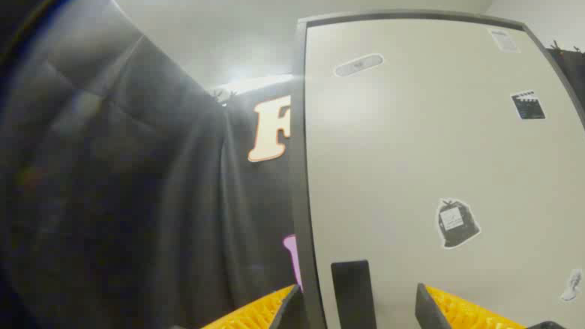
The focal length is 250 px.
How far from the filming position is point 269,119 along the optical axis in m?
0.973

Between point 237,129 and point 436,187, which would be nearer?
point 436,187

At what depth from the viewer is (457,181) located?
17.1 centimetres

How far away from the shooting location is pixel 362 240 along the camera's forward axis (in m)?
0.181

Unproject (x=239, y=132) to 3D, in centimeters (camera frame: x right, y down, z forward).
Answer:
(-23.1, -15.7, 103.1)

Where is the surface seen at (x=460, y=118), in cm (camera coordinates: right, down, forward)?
(15.3, -5.6, 19.0)

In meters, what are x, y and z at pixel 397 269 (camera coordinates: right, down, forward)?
(0.078, 0.095, 0.162)

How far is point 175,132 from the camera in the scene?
2.608 ft

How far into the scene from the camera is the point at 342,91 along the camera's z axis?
0.239 meters

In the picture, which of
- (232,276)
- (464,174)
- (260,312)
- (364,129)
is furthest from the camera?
(232,276)

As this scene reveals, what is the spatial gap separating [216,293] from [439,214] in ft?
2.751

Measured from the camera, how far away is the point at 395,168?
19.4cm

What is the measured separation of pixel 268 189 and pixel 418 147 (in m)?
0.720

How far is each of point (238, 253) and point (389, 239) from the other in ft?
2.501

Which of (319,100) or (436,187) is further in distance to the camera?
(319,100)

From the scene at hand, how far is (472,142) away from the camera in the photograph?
178mm

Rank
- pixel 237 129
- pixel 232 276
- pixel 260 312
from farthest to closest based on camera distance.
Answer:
1. pixel 237 129
2. pixel 232 276
3. pixel 260 312

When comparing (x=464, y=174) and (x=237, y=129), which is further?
(x=237, y=129)

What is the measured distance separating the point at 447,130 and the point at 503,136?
61 millimetres

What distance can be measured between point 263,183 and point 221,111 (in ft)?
1.585

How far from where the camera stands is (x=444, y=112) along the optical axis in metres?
0.197

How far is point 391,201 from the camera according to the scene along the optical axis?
18.5cm

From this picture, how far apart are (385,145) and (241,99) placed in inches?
40.42
